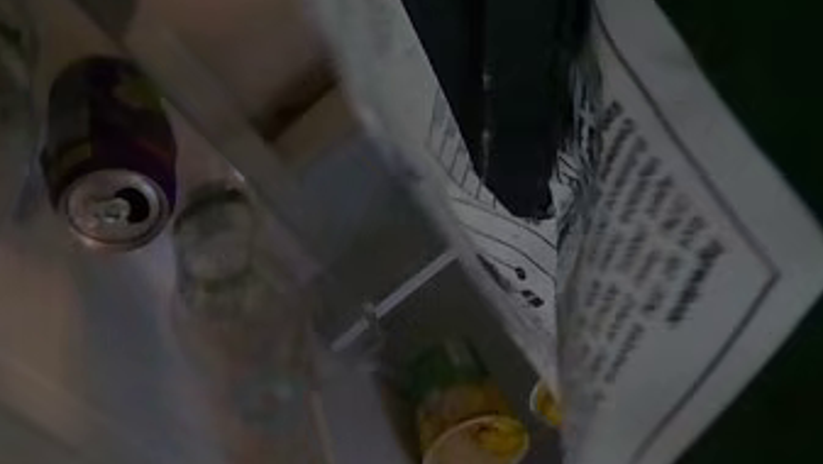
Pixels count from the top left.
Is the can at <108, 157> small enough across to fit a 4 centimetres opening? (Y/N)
N.

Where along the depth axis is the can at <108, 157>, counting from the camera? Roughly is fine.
46 centimetres.

